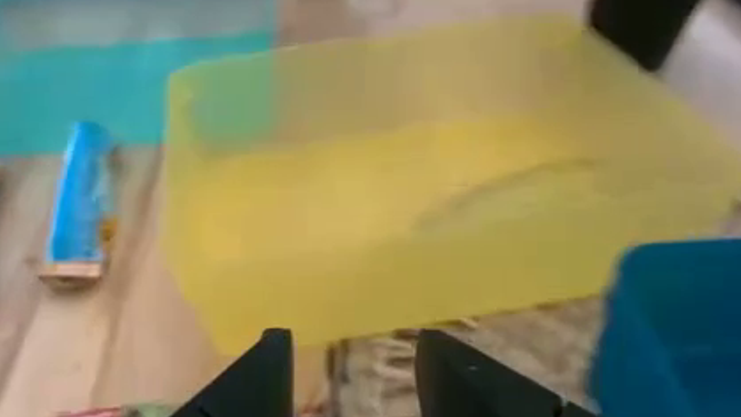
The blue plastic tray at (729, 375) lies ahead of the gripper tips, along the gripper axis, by 117 mm.
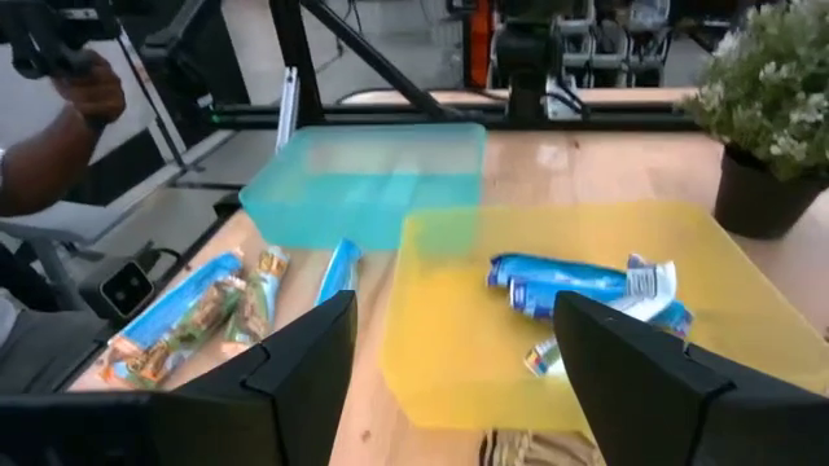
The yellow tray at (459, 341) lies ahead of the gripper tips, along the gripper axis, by 200 mm.
